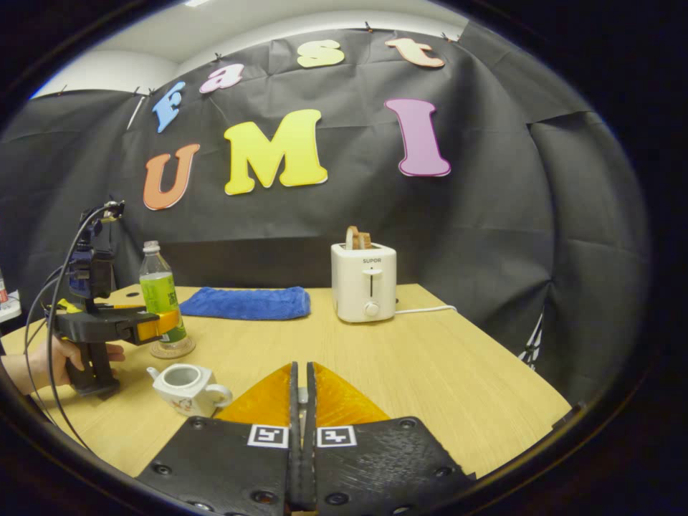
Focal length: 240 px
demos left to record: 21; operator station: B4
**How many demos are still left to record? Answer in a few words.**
21 demos

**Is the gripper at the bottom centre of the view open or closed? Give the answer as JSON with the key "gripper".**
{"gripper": "closed"}

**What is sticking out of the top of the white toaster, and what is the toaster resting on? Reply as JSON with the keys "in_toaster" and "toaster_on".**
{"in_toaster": "bread slices", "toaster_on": "table"}

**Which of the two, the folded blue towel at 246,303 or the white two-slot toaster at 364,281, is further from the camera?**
folded blue towel

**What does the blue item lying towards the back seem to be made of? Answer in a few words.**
Soft fabric, like towelling

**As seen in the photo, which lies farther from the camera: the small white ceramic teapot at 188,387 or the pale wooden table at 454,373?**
pale wooden table

